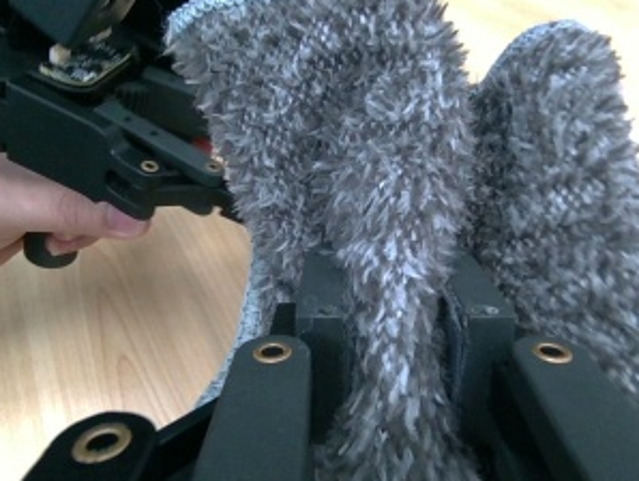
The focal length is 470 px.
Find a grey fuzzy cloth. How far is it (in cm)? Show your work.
Pixel: (322, 74)
Edge pixels: (250, 271), (637, 182)
Size in the image = √((637 - 250)² + (271 - 182)²) = 397 px
True size ≈ 8.1 cm
Distance from the camera = focal length · true size / size in the image = 470 · 8.1 / 397 = 9.6 cm
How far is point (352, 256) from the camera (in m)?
0.087
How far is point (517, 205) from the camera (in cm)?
10.1
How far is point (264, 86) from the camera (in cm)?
9.6
